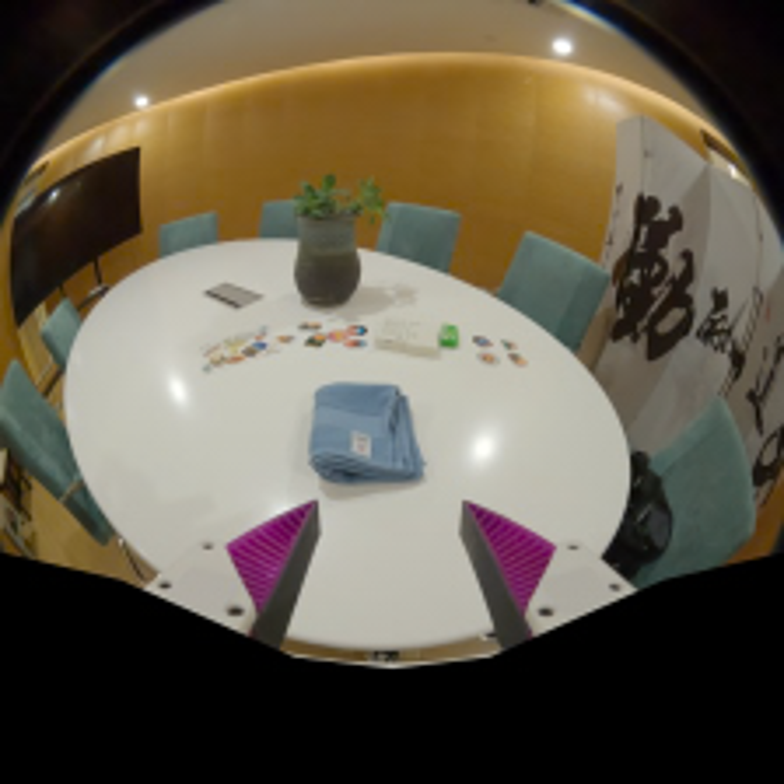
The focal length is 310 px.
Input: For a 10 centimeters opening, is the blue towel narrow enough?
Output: No.
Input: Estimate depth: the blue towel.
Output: 47.6 centimeters.
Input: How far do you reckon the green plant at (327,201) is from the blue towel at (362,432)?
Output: 64.1 centimeters.
